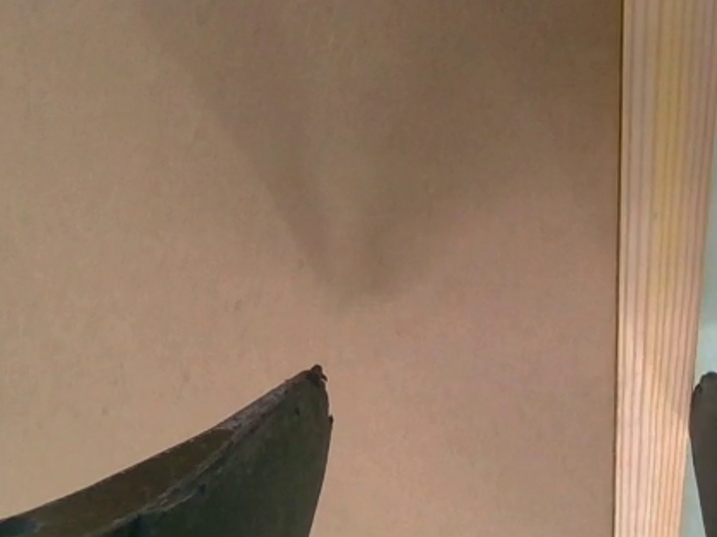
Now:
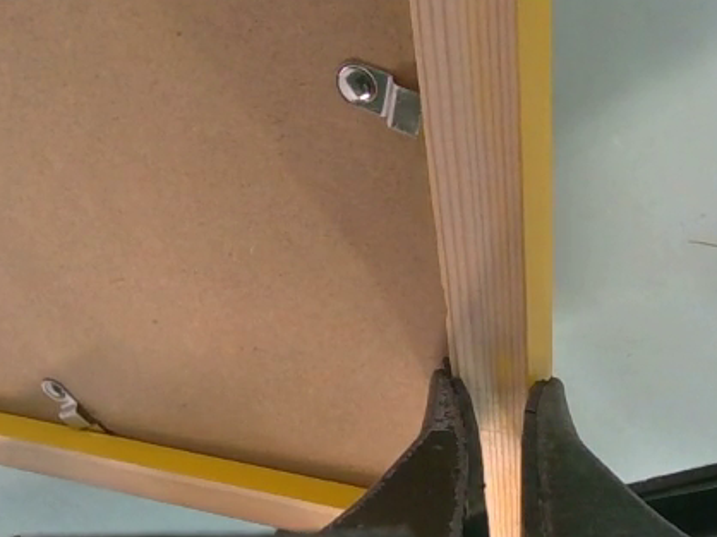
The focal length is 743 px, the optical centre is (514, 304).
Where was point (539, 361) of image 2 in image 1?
moved
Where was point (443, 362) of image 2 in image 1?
moved
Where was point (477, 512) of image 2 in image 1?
on the gripper
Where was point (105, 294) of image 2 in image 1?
out of view
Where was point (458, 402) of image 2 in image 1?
on the gripper
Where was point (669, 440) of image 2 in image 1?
out of view
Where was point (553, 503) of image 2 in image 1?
on the gripper
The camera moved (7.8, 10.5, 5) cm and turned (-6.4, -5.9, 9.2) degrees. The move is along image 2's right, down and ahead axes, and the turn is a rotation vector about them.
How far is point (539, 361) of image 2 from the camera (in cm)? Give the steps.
Match in image 1: it moved, so can't triangulate
Estimated depth ≈ 13.3 cm
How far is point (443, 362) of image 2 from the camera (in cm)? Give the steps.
Match in image 1: it moved, so can't triangulate
Estimated depth ≈ 14.7 cm
